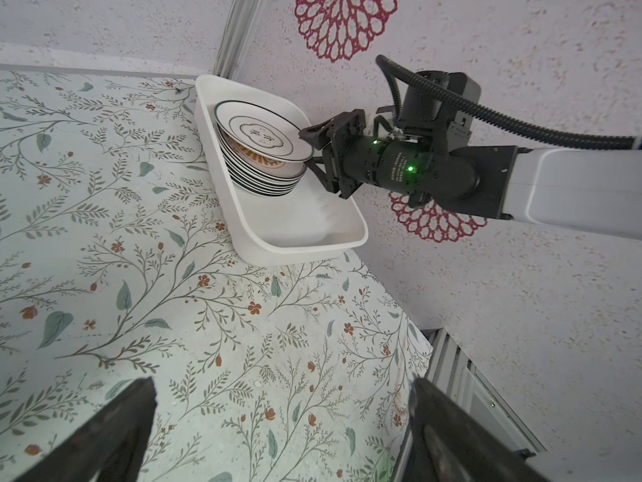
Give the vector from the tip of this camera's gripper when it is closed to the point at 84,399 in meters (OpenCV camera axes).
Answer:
(-0.194, 0.081, 0.116)

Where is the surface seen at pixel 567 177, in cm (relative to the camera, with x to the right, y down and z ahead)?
(17.8, -4.3, 22.3)

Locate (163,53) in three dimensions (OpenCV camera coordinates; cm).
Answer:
(-31.3, -35.0, 49.5)

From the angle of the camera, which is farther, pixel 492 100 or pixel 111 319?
pixel 492 100

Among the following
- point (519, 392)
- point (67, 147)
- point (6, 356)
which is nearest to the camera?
point (6, 356)

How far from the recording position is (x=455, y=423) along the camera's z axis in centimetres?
7.4

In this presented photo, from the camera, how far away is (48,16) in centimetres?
33.3

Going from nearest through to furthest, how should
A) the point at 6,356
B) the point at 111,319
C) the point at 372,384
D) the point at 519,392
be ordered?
the point at 6,356
the point at 111,319
the point at 372,384
the point at 519,392

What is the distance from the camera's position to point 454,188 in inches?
10.46

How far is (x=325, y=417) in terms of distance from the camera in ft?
1.129

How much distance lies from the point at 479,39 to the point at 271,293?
17.74 inches

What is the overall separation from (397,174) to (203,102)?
1.030 feet

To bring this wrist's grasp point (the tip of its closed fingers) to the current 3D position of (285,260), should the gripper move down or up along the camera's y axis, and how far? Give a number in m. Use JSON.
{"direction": "up", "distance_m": 0.025}

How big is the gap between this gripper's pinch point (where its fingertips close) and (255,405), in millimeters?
248

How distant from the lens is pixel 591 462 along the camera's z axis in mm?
538

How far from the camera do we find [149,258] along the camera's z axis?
0.998 feet

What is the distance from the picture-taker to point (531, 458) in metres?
0.552

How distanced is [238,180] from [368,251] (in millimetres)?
331

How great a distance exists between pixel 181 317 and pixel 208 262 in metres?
0.079

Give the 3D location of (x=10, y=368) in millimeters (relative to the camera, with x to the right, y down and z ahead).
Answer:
(-256, 100, 189)

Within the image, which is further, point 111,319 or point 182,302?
point 182,302

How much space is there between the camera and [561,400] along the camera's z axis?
0.527m

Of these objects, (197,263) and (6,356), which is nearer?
(6,356)

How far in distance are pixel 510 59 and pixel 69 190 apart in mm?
592

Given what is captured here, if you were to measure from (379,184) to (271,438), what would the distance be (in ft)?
0.988

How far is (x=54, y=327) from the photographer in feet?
0.721

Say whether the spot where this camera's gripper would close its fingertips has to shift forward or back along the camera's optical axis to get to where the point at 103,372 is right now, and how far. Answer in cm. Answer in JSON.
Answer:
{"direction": "forward", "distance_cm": 13.3}
